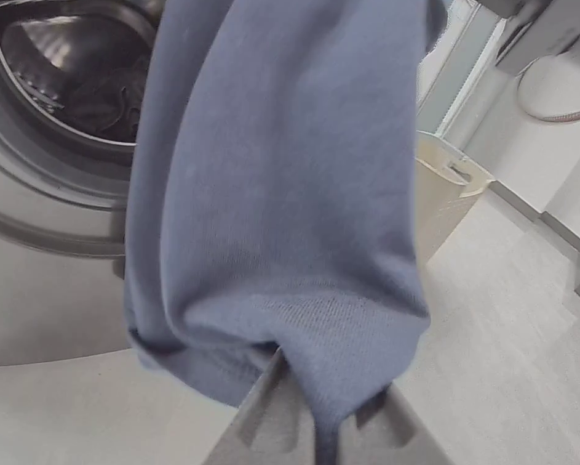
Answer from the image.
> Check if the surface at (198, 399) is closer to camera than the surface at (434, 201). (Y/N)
Y
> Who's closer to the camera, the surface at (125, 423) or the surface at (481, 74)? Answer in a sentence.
The surface at (125, 423) is closer to the camera.
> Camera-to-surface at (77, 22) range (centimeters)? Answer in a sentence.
That's 34.1 cm.
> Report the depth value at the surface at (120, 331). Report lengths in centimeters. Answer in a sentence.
The surface at (120, 331) sits about 41.9 cm away.
